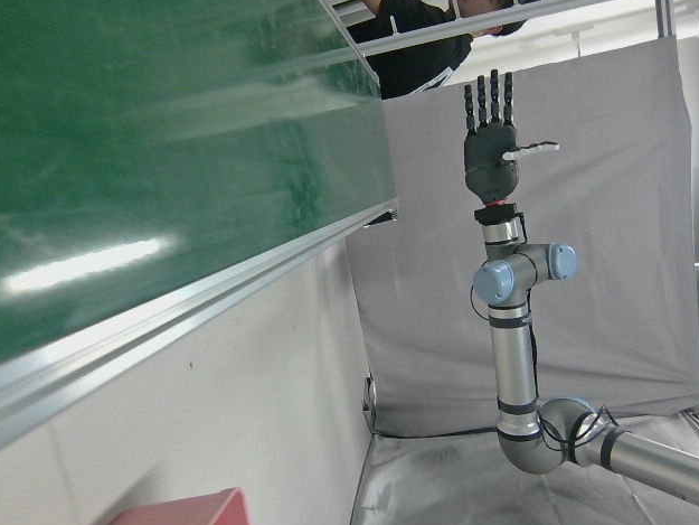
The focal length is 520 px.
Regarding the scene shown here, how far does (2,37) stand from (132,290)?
80 mm

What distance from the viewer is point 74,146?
0.15 meters

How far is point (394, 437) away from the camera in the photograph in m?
1.50

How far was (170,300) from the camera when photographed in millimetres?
194

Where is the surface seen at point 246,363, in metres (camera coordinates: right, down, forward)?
(-0.145, 0.142, 0.730)

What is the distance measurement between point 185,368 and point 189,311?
15.68 inches

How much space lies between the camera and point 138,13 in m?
0.20

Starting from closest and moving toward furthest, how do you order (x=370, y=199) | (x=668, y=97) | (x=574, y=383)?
(x=370, y=199)
(x=668, y=97)
(x=574, y=383)

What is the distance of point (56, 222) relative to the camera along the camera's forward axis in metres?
0.14

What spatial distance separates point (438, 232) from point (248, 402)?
2.911 feet

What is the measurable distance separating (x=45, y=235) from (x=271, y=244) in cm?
17.8

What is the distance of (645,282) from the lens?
1383 millimetres

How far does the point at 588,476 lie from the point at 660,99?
0.95m

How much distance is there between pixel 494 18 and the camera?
1288 mm

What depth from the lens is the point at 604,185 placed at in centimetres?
136.0

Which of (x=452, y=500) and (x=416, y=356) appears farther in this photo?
(x=416, y=356)

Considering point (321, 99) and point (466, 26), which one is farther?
point (466, 26)

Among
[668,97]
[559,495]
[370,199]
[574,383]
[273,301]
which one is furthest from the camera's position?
[574,383]

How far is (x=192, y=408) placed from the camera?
0.58 metres

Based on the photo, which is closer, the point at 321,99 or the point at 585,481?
the point at 321,99

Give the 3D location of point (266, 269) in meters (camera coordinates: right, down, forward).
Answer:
(-0.048, 0.004, 0.301)

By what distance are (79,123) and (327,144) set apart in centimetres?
38.0

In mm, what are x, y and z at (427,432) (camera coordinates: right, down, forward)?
(231, 501, 1519)
